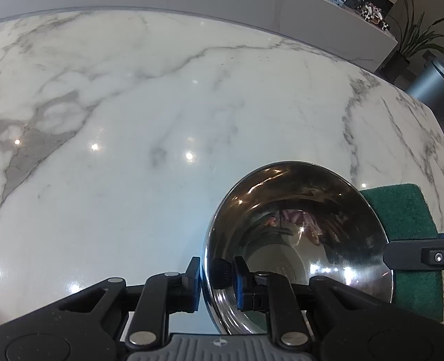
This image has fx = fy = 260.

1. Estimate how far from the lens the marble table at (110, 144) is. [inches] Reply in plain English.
The depth is 8.5 inches.
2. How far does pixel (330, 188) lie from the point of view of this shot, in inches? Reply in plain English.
Around 6.4 inches.
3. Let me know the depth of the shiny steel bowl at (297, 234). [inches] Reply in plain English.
About 7.1 inches.
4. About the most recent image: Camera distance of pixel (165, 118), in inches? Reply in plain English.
I'd estimate 9.6 inches.
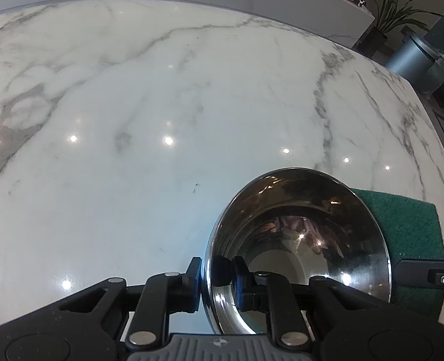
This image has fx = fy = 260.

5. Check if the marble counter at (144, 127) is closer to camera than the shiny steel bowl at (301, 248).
no
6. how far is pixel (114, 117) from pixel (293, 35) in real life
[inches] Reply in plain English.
Roughly 13.4 inches in a straight line.
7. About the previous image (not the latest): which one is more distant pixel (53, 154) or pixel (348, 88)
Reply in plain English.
Pixel (348, 88), it's more distant.
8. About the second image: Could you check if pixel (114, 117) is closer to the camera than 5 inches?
no
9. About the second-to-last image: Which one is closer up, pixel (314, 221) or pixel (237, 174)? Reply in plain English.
It's pixel (314, 221).
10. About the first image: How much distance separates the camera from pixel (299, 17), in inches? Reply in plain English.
I'd estimate 45.5 inches.
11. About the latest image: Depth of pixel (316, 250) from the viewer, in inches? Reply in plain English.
Its depth is about 7.2 inches.
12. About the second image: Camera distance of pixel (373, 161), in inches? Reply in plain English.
About 11.9 inches from the camera.
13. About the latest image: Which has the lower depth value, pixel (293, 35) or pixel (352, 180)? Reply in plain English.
The closer one is pixel (352, 180).
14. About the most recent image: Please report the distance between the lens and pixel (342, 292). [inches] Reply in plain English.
Roughly 3.1 inches.
